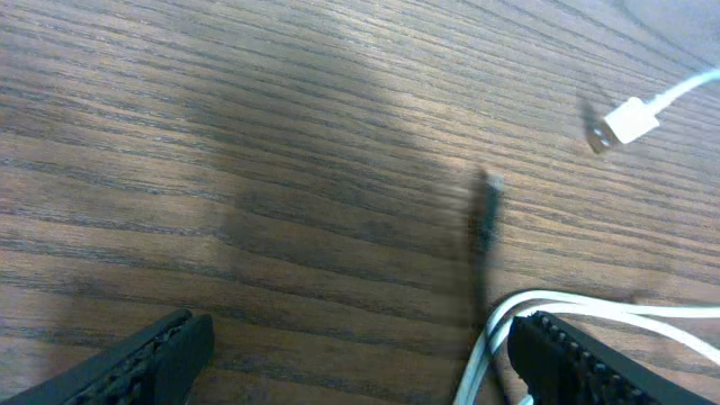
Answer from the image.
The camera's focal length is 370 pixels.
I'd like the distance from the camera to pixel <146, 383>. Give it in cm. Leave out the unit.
6.4
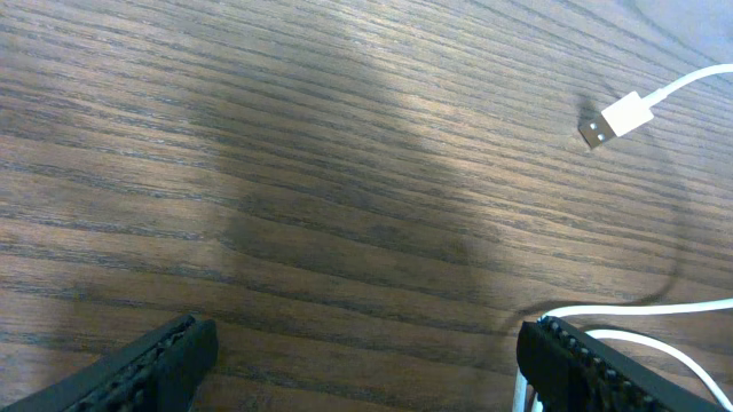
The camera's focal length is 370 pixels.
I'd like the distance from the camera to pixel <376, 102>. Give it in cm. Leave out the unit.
14.5
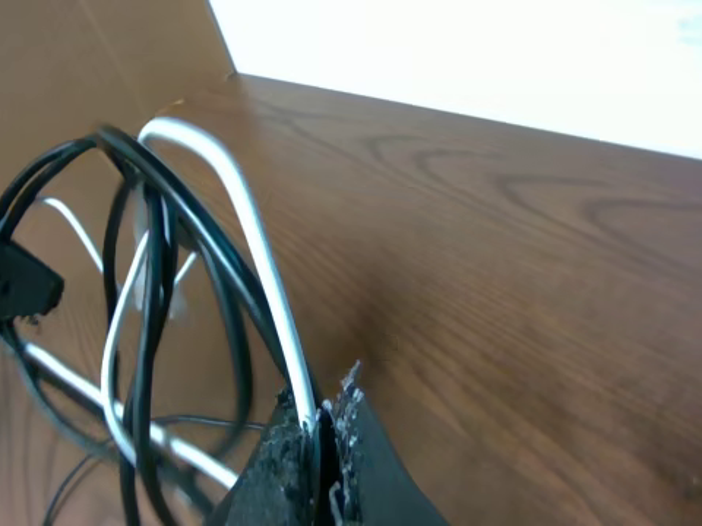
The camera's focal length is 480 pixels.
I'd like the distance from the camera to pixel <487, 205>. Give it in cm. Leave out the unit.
48.2
